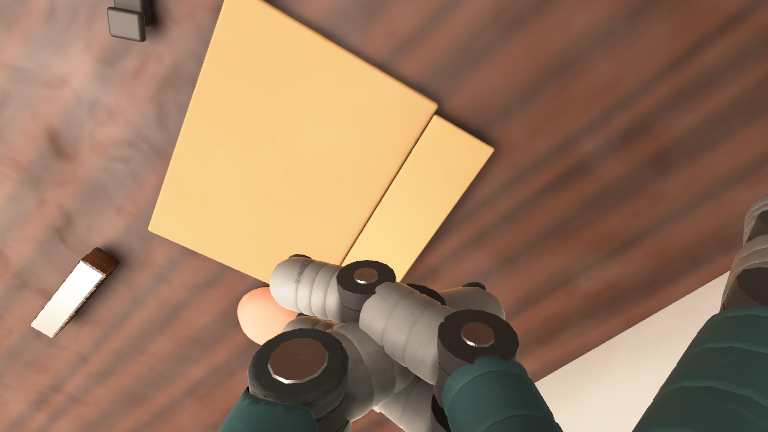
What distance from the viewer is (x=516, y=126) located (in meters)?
0.23

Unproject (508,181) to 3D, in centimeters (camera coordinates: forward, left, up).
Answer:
(25.0, -7.5, 2.1)

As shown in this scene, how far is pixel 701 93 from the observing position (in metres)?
0.22

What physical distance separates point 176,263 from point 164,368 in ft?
0.35

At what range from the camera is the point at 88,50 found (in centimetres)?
22.2

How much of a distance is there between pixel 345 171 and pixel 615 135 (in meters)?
0.15

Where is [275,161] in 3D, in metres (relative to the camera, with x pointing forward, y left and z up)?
(0.242, 0.063, 0.032)

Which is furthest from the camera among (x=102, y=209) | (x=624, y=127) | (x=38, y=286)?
(x=38, y=286)

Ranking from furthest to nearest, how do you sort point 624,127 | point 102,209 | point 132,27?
point 102,209 > point 624,127 > point 132,27

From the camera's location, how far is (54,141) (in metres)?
0.25

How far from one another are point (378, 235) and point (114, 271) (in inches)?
7.42

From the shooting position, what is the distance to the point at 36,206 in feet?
0.88

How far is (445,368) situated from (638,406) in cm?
85.1

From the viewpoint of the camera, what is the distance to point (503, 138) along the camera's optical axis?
0.780 feet

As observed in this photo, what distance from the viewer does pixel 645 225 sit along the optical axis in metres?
0.26

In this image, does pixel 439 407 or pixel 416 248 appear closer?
pixel 439 407

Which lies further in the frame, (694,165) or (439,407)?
(694,165)

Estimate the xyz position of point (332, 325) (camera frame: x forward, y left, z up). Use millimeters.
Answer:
(130, 16, -34)

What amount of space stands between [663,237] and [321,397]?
0.26 metres

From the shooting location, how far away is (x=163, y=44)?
0.22 metres

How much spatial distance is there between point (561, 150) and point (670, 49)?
7.1 cm

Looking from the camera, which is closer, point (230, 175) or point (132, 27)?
point (132, 27)

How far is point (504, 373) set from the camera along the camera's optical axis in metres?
0.08
